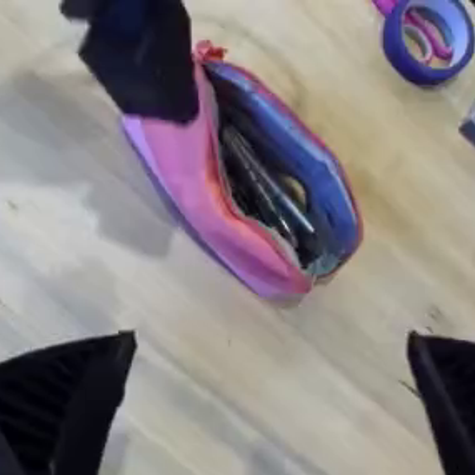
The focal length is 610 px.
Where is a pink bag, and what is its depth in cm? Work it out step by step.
Position in the image: (252, 144)
Opposite edges: (191, 230), (302, 124)
Size in the image = √((302 - 191)² + (230 - 124)²) = 153 px
Real size ≈ 12.4 cm
Distance from the camera = focal length × real size / size in the image = 610 × 12.4 / 153 = 49.4 cm
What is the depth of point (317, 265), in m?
0.515
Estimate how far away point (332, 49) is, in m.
0.617
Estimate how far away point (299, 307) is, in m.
0.542
